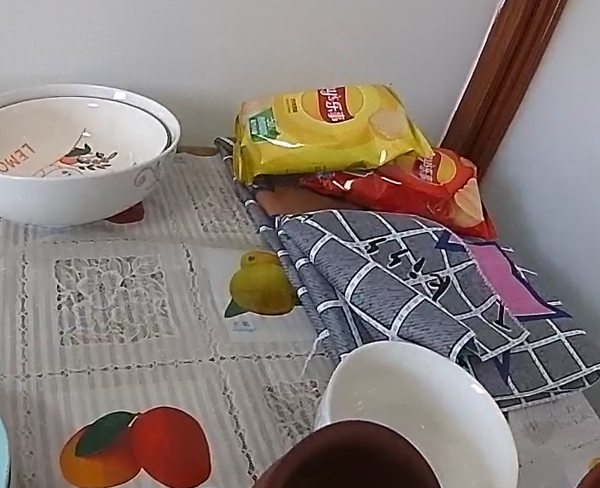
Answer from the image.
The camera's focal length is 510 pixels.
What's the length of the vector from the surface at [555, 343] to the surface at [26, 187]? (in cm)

roughly 44 cm

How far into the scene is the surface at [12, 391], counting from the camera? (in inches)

Its depth is about 10 in.

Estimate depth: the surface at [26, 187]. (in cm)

Roughly 31 cm.

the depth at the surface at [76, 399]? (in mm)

262 mm from the camera.

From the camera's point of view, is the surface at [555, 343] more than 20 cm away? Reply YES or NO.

YES

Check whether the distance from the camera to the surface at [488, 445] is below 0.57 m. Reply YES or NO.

YES

